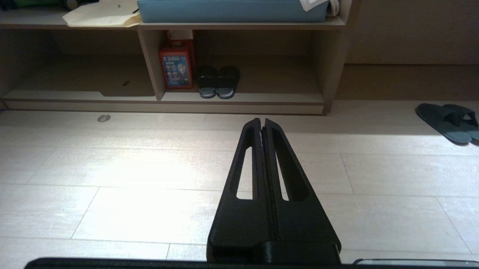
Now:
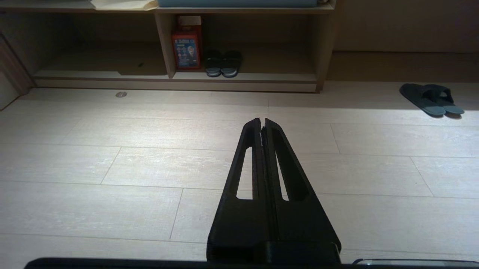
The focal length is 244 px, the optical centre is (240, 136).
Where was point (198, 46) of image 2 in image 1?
[189, 64]
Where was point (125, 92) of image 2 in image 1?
[108, 116]
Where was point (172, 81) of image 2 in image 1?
[161, 103]
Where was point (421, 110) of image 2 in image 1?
[443, 136]
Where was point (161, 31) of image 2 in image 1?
[145, 49]
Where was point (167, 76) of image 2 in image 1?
[154, 97]
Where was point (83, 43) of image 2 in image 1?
[64, 57]
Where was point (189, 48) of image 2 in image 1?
[179, 65]
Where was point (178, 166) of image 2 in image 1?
[165, 212]
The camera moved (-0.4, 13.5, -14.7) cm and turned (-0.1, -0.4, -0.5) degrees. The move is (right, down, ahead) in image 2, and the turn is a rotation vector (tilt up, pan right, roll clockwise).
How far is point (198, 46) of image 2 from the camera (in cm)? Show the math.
Match in image 1: (189, 64)
Lens distortion: small
Without the rotation = (189, 64) rotated by (0.1, 0.4, 0.5) degrees = (191, 63)
Disparity in y = 63 − 46 = 17 px
Pixels from centre = 63 − 136 = -73 px
Depth = (focal length × move down − pixels from centre × move ahead) ÷ disparity = (244 × 13.5 − (-73) × (-14.7)) ÷ 17 = (3294 − 1073.1) ÷ 17 = 2220.9 ÷ 17 = 130.6 cm
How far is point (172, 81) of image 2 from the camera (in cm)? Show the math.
Match in image 1: (161, 103)
Lens distortion: small
Without the rotation = (161, 103) rotated by (0.1, 0.4, 0.5) degrees = (163, 102)
Disparity in y = 102 − 81 = 21 px
Pixels from centre = 102 − 136 = -34 px
Depth = (focal length × move down − pixels from centre × move ahead) ÷ disparity = (244 × 13.5 − (-34) × (-14.7)) ÷ 21 = (3294 − 499.8) ÷ 21 = 2794.2 ÷ 21 = 133.1 cm
